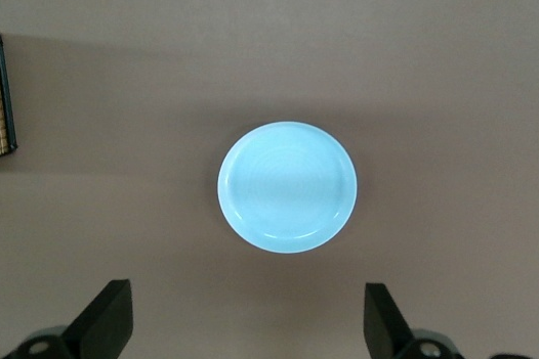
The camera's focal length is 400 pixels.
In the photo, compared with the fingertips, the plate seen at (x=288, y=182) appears higher.
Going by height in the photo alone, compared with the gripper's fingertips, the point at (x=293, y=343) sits lower.
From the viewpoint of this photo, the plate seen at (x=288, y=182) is 0.539 m away.
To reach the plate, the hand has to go right.
